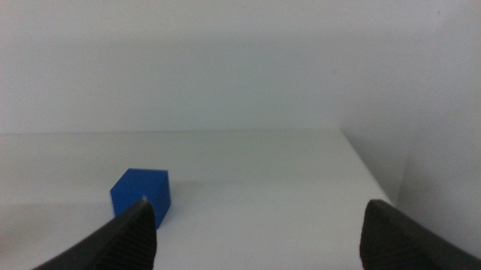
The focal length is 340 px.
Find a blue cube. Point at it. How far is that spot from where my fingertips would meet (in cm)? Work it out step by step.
Where the fingertips would meet: pixel (259, 224), depth ~ 11.9 cm
Blue cube: pixel (143, 183), depth ~ 40.6 cm
Forward = object depth - fingertip depth = 40.6 - 11.9 = 28.7 cm
Right of the fingertips ~ -12.3 cm
Down from the fingertips ~ 2.7 cm
Total distance = sqrt(forward**2 + right**2 + down**2) = sqrt(28.7**2 + (-12.3)**2 + 2.7**2) = 31.3 cm
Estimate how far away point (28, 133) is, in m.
0.654
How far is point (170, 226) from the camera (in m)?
0.411
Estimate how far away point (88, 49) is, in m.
0.592
